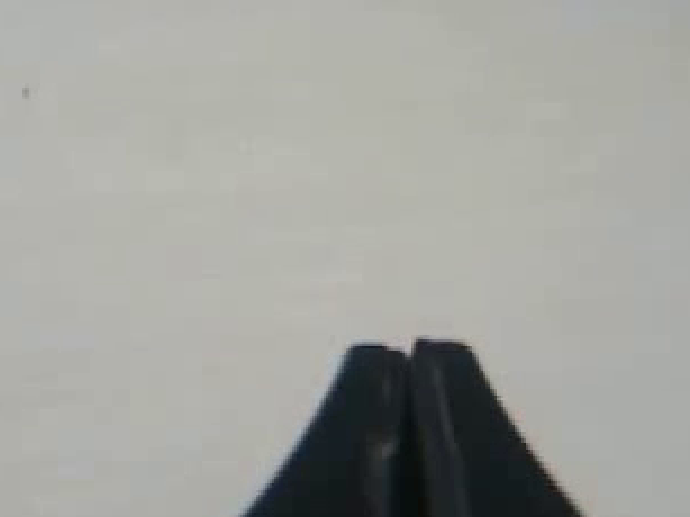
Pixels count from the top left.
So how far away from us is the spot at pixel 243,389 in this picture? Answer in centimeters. 37.7 centimeters.
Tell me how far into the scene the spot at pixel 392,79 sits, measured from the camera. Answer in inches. 20.9 inches.
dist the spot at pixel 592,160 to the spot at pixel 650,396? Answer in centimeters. 13.7 centimeters.
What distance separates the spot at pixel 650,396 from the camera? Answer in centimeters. 37.4 centimeters.
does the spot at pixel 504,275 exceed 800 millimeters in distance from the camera No.
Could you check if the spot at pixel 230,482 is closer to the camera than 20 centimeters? No.
